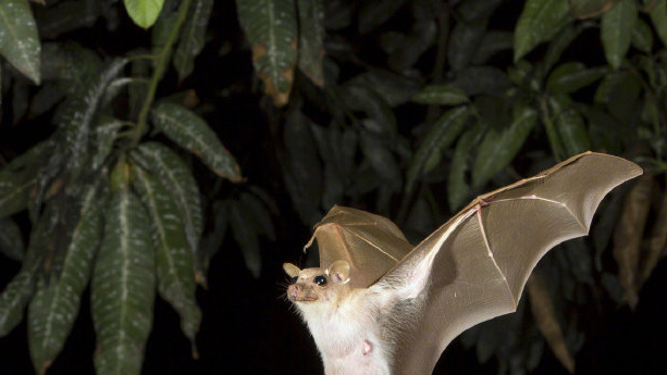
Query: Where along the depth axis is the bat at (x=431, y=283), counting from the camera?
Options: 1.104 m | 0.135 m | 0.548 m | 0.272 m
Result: 0.548 m
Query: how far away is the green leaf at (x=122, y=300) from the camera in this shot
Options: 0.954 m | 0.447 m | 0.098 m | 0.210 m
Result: 0.954 m
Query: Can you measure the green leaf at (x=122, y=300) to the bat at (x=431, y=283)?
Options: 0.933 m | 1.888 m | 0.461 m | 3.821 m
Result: 0.461 m
